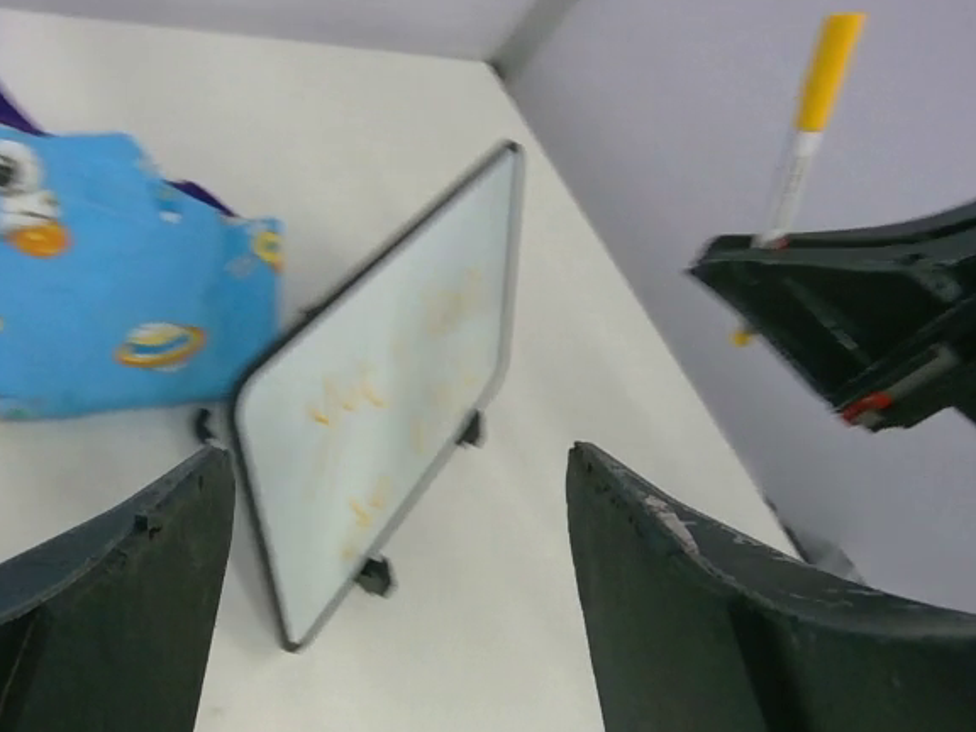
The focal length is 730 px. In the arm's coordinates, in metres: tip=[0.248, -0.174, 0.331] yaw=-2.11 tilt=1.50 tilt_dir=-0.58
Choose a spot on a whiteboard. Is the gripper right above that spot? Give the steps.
Whiteboard: pixel (358, 397)
Spot straight below the gripper: (112, 717)
Error right in the picture: about 0.074 m
Error up in the picture: about 0.143 m
Picture right, in the arm's axes = (cos(yaw), sin(yaw)) = (cos(-2.11), sin(-2.11)) = (-0.513, -0.858)
Picture up, in the arm's axes = (-sin(yaw), cos(yaw)) = (0.858, -0.513)
Move = error right * picture right + error up * picture up = 0.074 * (-0.513, -0.858) + 0.143 * (0.858, -0.513) = (0.085, -0.137) m
Goal = tip + move = (0.248, -0.174) + (0.085, -0.137) = (0.333, -0.311) m
Distance to move = sqrt(0.085^2 + (-0.137)^2) = 0.161 m
Lined up (within 0.02 m)? 0.161 >= 0.02, so no
